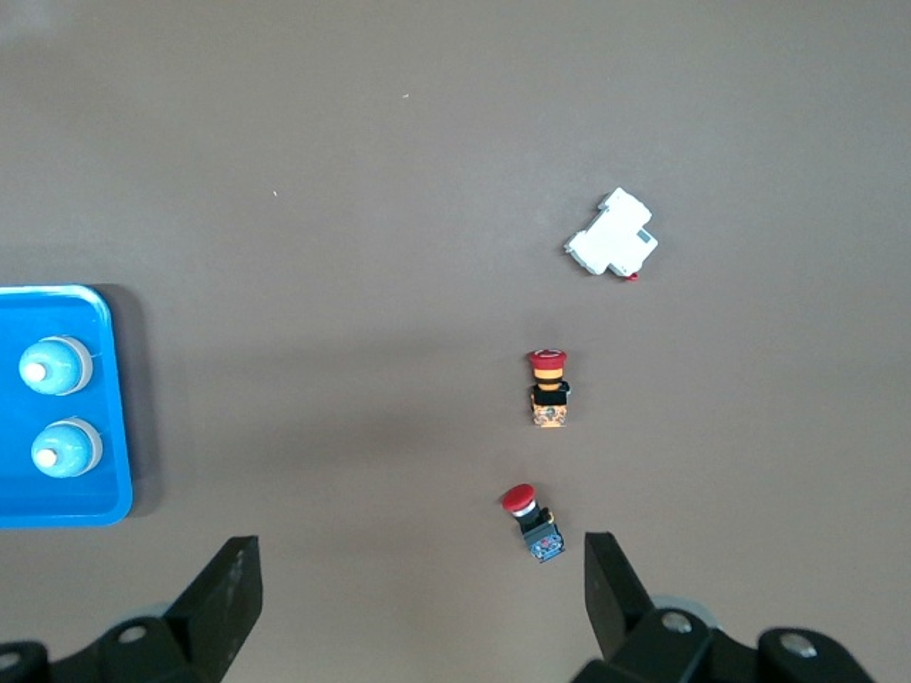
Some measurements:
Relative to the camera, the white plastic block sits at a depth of 53.6 centimeters.
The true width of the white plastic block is 8.1 centimeters.
